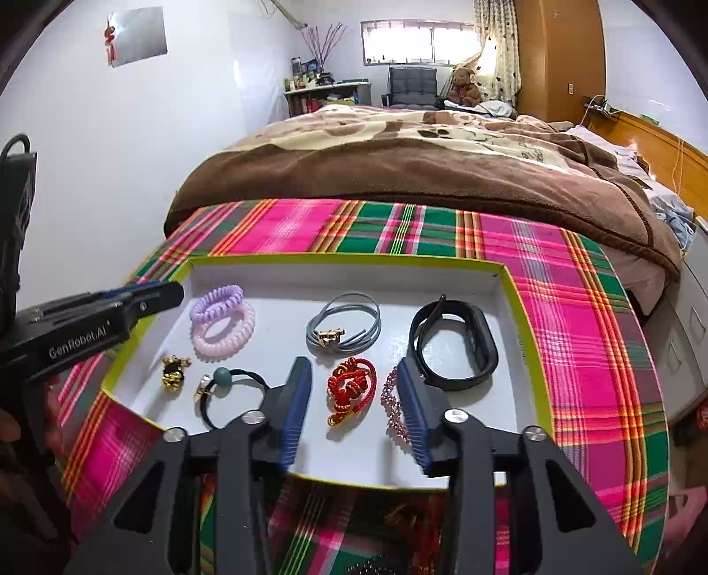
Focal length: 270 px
Between the surface at (326, 72) and the surface at (158, 330), which is further from where the shot was taken?
the surface at (326, 72)
Between the surface at (270, 512) and the surface at (513, 462), which is further from where the shot was taken?
the surface at (270, 512)
Between the surface at (364, 93) and the surface at (127, 378), which is further from where the shot was taken?
the surface at (364, 93)
the surface at (196, 174) further than 0.36 m from cam
True or false?
true
Find the real distance, not the image one, between the surface at (196, 174) and the surface at (513, 462).
0.951 m
